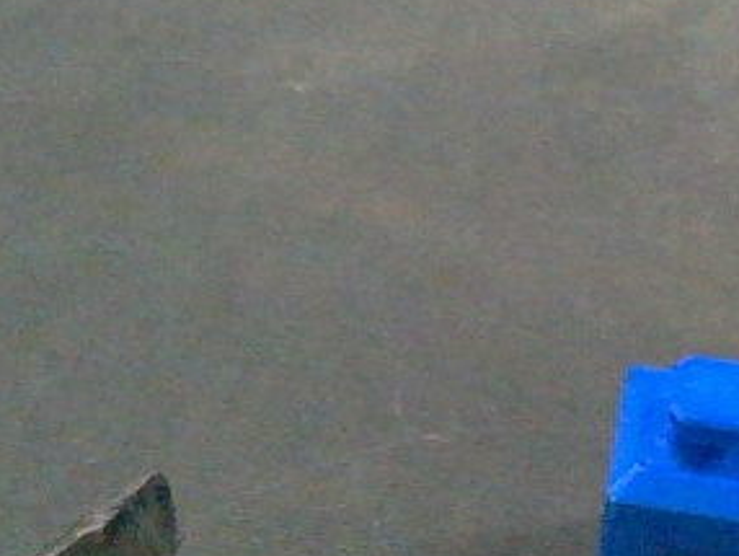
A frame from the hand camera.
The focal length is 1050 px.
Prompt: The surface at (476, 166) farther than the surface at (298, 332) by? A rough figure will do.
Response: Roughly 80mm.

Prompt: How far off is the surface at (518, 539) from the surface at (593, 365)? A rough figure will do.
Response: Roughly 83mm.

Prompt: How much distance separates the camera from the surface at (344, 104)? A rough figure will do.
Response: Roughly 538mm.

